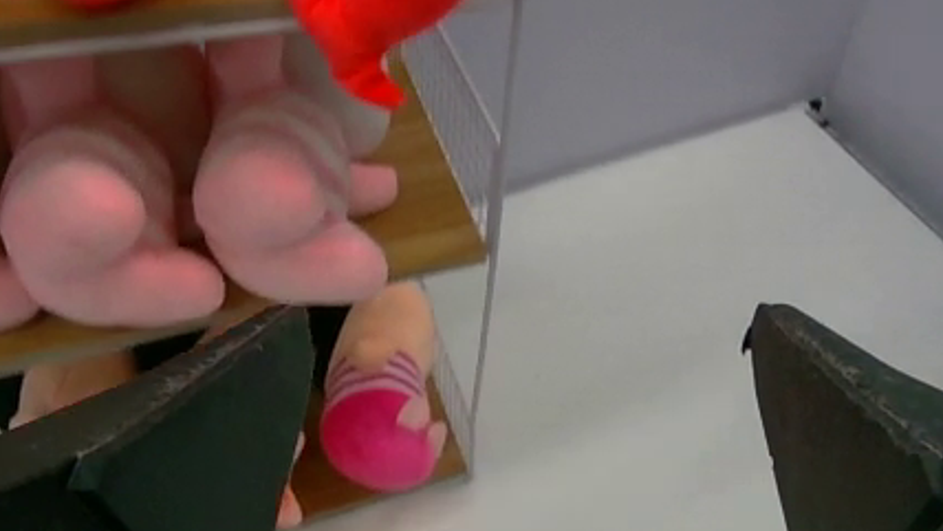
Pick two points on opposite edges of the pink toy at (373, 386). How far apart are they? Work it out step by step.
Physical span ≈ 6.6 cm
Opposite edges: (324, 386), (426, 386)
Span in the image = 426 - 324 = 102 px
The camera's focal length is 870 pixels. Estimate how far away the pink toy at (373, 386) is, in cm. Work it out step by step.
Depth = focal length × physical span / span in the image = 870 × 6.6 / 102 = 56.3 cm
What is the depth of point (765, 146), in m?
0.958
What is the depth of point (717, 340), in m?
0.756
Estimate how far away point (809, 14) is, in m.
0.906
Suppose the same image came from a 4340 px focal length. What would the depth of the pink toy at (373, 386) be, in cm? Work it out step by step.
Depth = focal length × physical span / span in the image = 4340 × 6.6 / 102 = 280.8 cm
